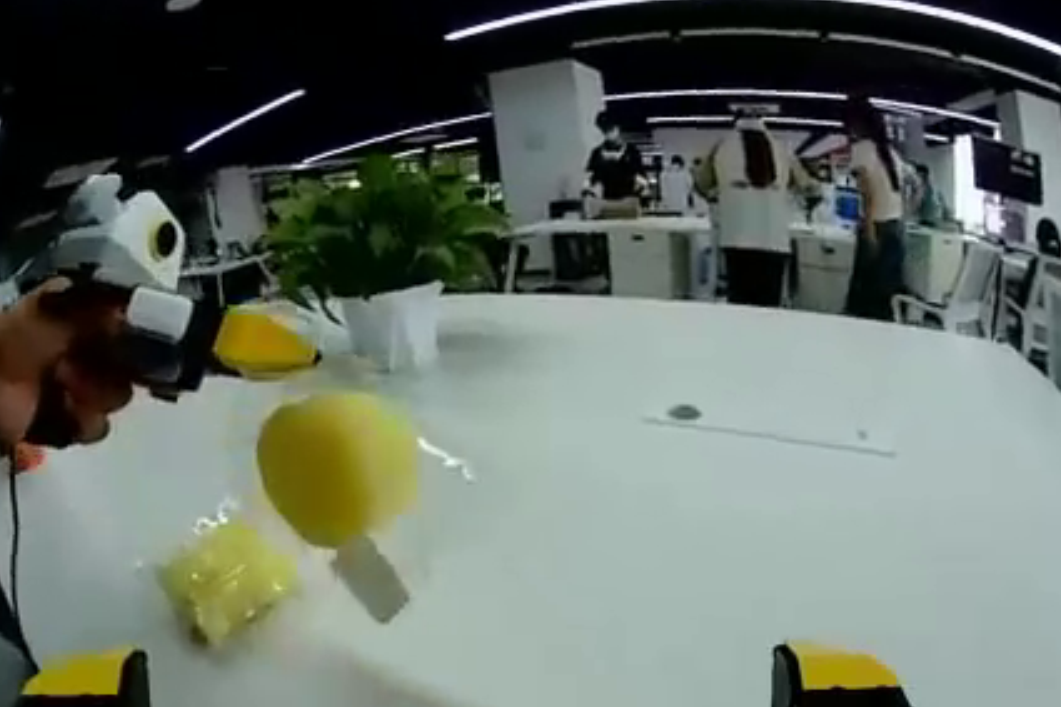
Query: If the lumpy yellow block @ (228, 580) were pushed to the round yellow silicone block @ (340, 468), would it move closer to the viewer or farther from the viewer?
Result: Closer.
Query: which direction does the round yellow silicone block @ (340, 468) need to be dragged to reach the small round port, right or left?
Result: Right.
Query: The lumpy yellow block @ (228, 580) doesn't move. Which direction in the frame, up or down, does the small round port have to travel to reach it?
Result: Down.
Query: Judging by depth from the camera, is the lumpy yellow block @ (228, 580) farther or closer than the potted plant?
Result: Closer.
